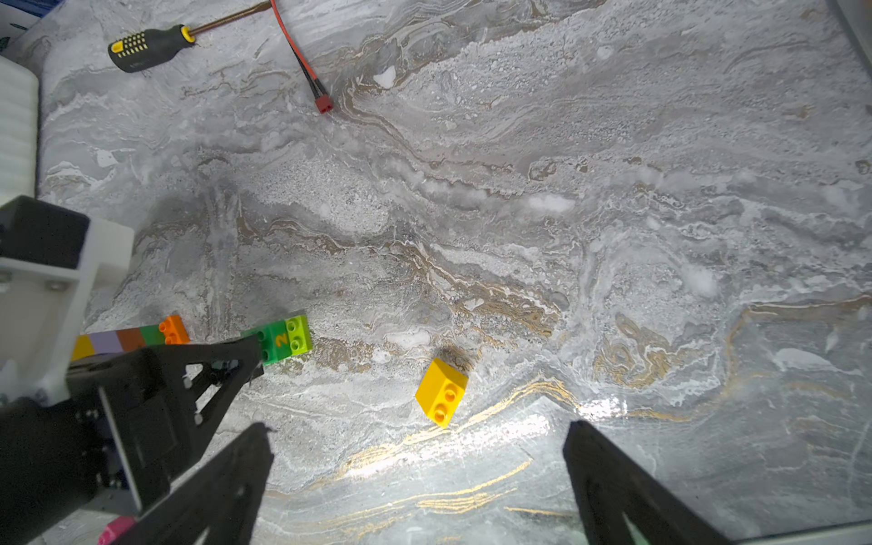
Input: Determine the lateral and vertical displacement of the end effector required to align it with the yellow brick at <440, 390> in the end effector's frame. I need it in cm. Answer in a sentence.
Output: The in-plane displacement from the gripper axis to the yellow brick at <440, 390> amounts to 1.2 cm to the right and 9.1 cm down.
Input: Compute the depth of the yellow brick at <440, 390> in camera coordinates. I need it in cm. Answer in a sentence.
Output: The yellow brick at <440, 390> has a depth from the camera of 22.7 cm.
